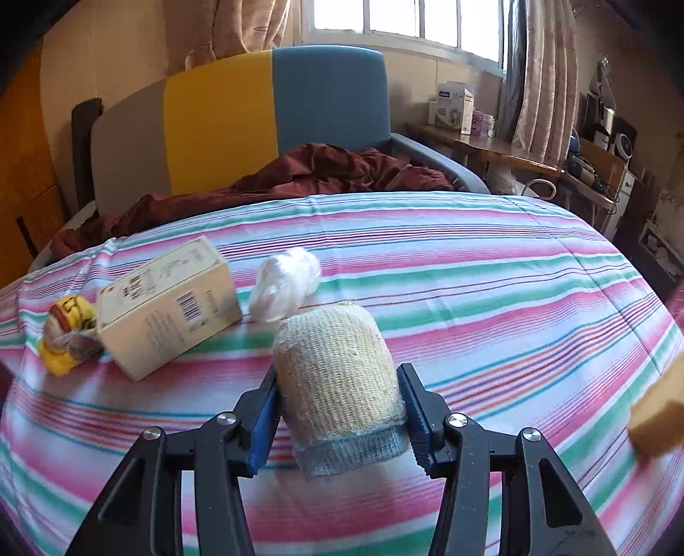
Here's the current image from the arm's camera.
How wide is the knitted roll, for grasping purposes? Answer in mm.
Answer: 46
